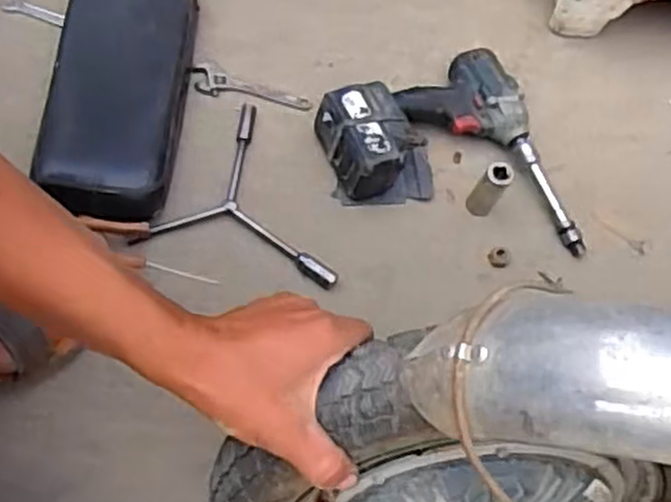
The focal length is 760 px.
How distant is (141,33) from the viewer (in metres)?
0.834

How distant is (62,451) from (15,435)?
0.045m

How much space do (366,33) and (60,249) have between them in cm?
65.4

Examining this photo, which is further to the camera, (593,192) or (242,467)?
(593,192)

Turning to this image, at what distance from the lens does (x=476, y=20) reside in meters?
0.991

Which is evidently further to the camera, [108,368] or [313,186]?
[313,186]

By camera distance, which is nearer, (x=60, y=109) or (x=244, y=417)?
(x=244, y=417)

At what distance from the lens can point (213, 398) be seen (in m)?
0.426

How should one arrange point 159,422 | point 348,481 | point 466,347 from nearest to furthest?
1. point 466,347
2. point 348,481
3. point 159,422

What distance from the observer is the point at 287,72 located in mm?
905

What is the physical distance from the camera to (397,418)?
43.3cm

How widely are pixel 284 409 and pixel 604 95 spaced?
27.95 inches

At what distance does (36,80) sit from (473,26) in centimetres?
54.5

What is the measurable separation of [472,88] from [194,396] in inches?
22.90

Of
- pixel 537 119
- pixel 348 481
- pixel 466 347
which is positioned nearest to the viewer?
pixel 466 347

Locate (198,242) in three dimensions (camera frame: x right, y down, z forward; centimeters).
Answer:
(-14.6, -1.0, 80.6)

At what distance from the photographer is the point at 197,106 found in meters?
0.872

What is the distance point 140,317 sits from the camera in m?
0.413

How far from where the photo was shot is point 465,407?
39.5 centimetres

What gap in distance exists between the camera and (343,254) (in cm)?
83.1

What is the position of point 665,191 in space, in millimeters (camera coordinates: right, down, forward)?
(385, -71, 917)

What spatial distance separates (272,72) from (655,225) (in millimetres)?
474

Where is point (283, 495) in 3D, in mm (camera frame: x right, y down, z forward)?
(-34, 155, 489)
